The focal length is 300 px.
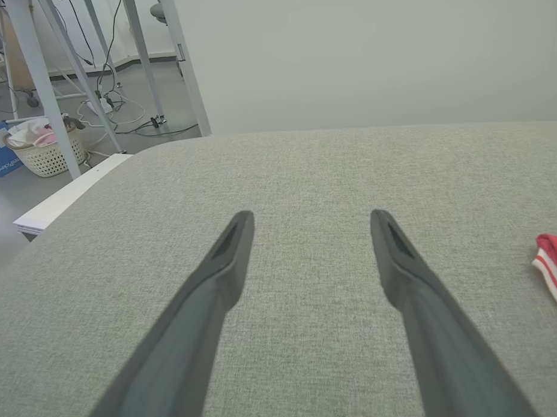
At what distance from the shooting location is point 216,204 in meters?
0.310

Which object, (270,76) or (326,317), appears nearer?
(326,317)

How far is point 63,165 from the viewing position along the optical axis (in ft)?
4.275

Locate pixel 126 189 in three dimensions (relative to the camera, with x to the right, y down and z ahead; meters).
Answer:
(-0.191, -0.025, 0.378)

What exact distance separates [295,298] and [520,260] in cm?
16.7

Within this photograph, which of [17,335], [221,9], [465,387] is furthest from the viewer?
[221,9]

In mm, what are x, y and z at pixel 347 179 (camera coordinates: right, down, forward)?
(74, -31, 307)

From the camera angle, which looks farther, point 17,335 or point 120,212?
point 120,212

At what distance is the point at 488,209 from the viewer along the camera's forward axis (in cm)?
24.1

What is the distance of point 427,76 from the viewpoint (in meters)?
0.567

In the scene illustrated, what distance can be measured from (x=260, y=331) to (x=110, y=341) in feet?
0.351

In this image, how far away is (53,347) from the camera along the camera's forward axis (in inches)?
8.46

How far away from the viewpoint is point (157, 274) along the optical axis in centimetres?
25.0

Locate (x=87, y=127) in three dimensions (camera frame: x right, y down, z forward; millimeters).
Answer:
(-1087, -467, 1708)

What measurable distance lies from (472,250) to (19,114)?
2.820 meters

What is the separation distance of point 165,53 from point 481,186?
320.8 centimetres

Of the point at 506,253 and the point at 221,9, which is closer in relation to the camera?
the point at 506,253

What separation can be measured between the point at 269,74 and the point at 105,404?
26.32 inches

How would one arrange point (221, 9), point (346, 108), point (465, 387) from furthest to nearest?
point (346, 108) → point (221, 9) → point (465, 387)

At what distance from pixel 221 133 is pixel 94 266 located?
0.547 meters

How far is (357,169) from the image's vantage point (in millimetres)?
319

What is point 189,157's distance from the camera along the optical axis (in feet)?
1.377

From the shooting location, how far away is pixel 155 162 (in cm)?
42.9
